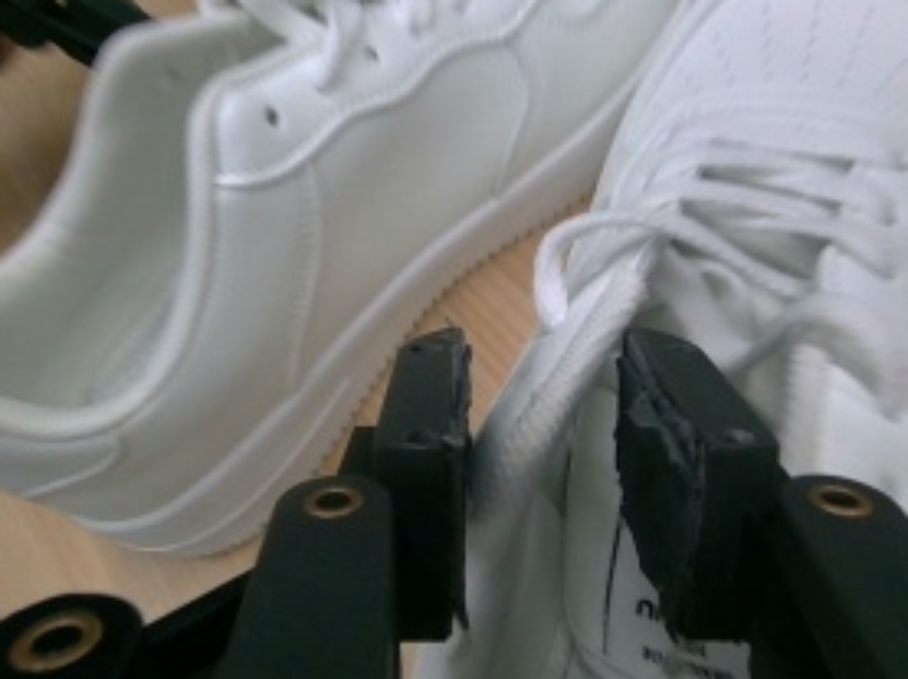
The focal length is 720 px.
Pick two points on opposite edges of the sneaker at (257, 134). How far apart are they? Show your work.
Actual size: about 10.1 cm
Opposite edges: (149, 27), (428, 304)
Apparent size = sqrt((428 - 149)^2 + (304 - 27)^2) = 393 px
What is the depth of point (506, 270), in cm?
23.5
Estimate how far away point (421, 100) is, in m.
0.172
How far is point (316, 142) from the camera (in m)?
0.156
